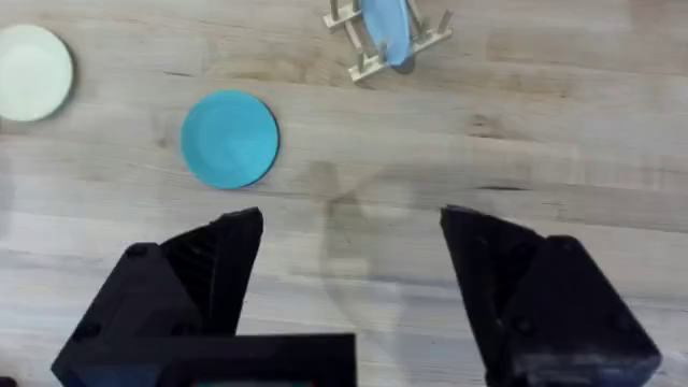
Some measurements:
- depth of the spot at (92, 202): 0.47 m.
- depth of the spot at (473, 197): 0.46 m.
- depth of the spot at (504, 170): 0.46 m.
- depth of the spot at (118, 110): 0.47 m.
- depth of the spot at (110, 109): 0.47 m.
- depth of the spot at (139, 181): 0.47 m.
